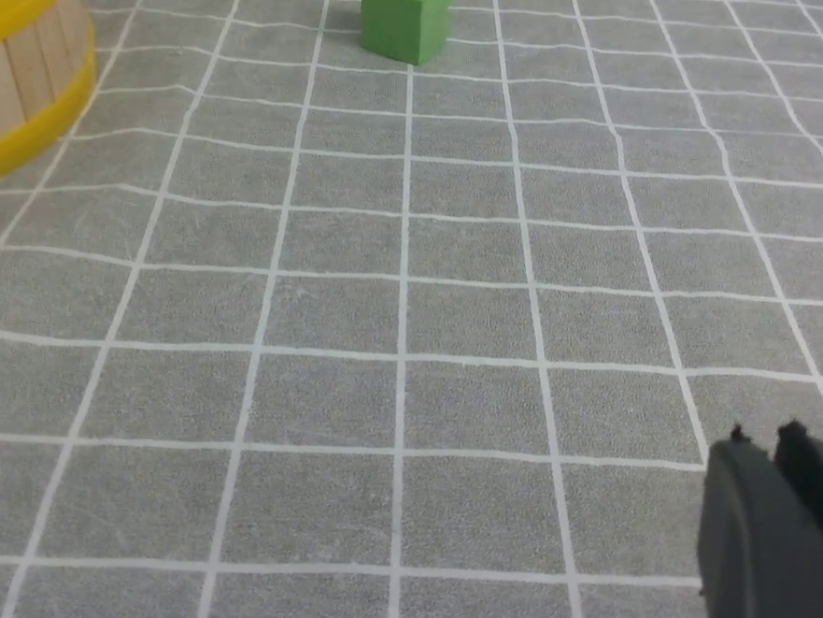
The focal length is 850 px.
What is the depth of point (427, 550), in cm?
23.2
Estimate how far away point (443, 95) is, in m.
0.414
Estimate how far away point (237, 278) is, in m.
0.307
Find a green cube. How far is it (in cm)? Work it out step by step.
Pixel: (407, 13)
Endpoints: (361, 9), (448, 17)
Size in the image = sqrt((448 - 361)^2 + (17 - 9)^2) = 87 px
Physical size ≈ 4.5 cm
Distance = focal length * physical size / size in the image = 850 * 4.5 / 87 = 44.0 cm
